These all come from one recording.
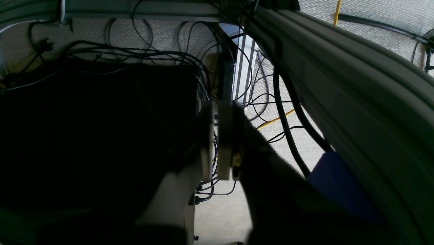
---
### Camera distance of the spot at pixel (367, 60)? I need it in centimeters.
14.4 cm

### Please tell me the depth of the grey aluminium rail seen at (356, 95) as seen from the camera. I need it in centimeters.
13.5 cm

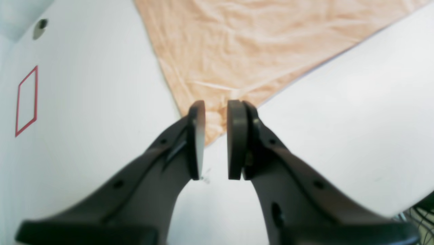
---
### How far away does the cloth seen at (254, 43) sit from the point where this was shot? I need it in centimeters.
23.1 cm

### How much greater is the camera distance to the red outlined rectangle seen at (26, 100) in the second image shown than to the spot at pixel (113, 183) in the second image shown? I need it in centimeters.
36.7 cm

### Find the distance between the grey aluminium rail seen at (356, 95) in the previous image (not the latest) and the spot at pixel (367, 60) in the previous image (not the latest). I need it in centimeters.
3.5 cm

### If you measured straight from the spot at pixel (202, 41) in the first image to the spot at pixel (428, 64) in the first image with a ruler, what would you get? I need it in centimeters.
88.4 cm

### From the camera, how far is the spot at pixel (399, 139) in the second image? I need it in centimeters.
15.5 cm

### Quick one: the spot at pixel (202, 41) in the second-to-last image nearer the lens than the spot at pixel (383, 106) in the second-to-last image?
no

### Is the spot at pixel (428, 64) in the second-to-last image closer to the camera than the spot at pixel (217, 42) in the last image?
no

